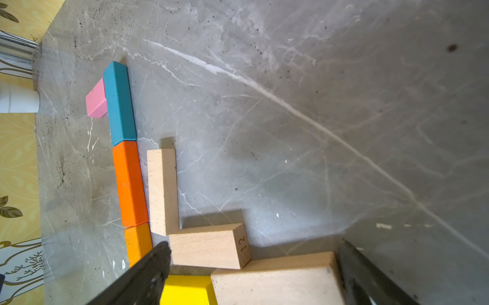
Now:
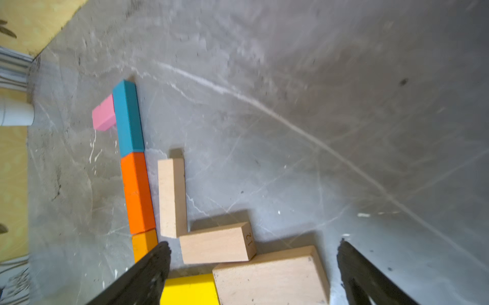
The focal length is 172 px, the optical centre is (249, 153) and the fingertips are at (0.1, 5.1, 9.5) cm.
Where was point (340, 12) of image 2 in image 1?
out of view
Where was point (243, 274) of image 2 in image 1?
[246, 282]
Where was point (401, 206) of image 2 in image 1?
[436, 218]
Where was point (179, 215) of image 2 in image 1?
[170, 211]
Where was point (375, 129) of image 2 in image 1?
[405, 114]
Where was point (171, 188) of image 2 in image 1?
[160, 181]
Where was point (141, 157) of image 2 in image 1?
[133, 146]
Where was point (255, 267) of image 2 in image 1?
[259, 275]
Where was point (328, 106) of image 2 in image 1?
[342, 86]
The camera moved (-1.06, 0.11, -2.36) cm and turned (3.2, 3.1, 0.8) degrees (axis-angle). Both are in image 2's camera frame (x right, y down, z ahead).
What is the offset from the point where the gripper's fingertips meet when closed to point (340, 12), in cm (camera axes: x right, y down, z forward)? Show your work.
Same point in image 1: out of view, so can't triangulate
Estimated depth ~ 12.4 cm
Right of the camera ~ 6.5 cm
Down from the camera ~ -9.6 cm
From the fingertips = (right, down, depth) - fingertips = (6.5, -9.6, 12.4) - (0.1, 5.1, 9.5) = (6.4, -14.7, 2.9) cm
Between the fingers? no
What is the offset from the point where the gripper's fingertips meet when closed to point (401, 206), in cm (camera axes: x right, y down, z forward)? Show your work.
Same point in image 1: (436, 218)
Lens distortion: small
Without the rotation = (436, 218) rotated by (-3.2, -3.1, -0.8) degrees = (421, 223)
Parallax in x = 421 - 401 = 20 px
Pixels from centre = 421 - 249 = 172 px
Depth = (focal length * move right - pixels from centre * move ahead) / parallax = (172 * (-1.06) - 172 * (-2.36)) / 20 = (-182.32 - (-405.92)) / 20 = 223.6 / 20 = 11.2 cm
Right of the camera ~ 9.9 cm
Down from the camera ~ 3.2 cm
From the fingertips = (right, down, depth) - fingertips = (9.9, 3.2, 11.2) - (0.1, 5.1, 9.5) = (9.8, -1.9, 1.7) cm
Between the fingers? no
